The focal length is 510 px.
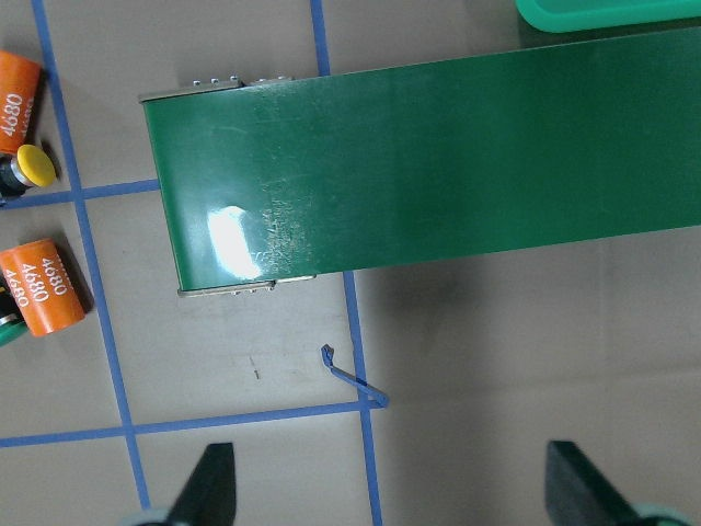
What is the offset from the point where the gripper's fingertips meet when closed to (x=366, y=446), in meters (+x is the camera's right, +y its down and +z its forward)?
(0.001, 0.126, 0.355)

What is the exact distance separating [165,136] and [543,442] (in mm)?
454

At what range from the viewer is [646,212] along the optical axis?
0.40m

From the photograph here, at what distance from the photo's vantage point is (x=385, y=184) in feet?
1.30

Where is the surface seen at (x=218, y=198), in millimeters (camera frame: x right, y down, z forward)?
(-106, -52, 399)

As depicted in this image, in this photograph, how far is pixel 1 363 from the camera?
0.50 meters

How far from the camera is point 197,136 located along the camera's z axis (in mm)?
391

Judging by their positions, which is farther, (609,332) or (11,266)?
(609,332)

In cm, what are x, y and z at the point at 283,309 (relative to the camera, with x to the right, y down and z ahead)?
(-6.8, 4.3, 48.9)

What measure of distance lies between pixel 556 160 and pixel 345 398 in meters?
0.29

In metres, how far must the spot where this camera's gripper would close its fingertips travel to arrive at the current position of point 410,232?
0.26

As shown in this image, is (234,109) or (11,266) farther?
(11,266)

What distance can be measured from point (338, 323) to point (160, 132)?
0.759 ft

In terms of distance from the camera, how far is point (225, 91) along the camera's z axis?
1.261 feet

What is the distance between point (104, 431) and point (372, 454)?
0.897 feet

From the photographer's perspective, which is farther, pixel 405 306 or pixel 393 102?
pixel 405 306

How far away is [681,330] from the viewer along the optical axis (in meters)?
0.49

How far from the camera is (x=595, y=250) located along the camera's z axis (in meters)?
0.48

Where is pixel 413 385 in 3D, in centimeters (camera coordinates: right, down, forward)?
(5.9, 11.9, 50.3)

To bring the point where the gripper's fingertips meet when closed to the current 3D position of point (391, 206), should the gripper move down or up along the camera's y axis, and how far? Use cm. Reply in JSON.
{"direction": "up", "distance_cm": 10.3}

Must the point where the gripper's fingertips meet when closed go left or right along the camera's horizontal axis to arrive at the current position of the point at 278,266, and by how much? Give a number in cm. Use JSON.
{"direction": "left", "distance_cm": 7.2}

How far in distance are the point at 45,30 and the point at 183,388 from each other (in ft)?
1.15

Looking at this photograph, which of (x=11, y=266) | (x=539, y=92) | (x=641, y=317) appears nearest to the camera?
(x=539, y=92)

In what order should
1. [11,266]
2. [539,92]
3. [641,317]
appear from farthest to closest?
[641,317], [11,266], [539,92]

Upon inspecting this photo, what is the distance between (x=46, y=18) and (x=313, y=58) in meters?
0.24

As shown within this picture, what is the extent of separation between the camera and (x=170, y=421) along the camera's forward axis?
0.51 m

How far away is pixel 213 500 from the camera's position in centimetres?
12.2
